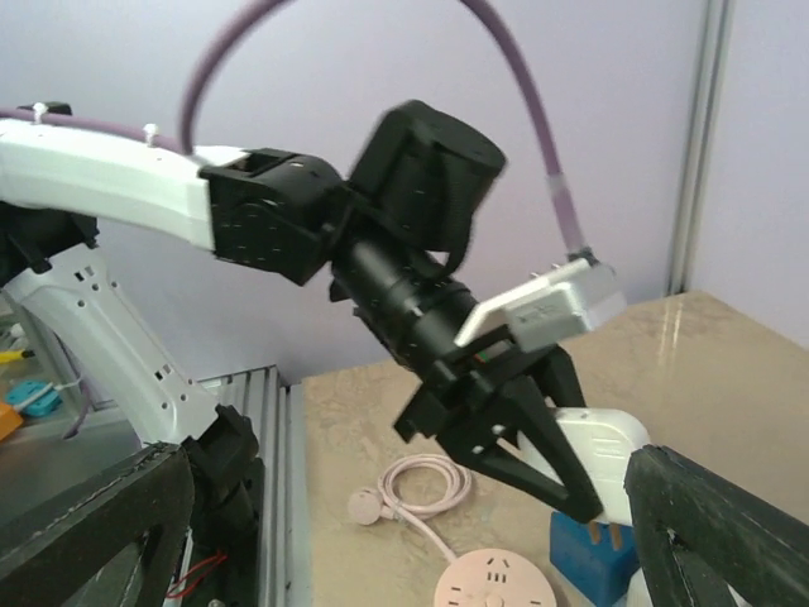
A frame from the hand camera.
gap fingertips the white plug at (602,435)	16.6 cm
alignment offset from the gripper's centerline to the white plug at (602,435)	right 9.0 cm, down 8.6 cm
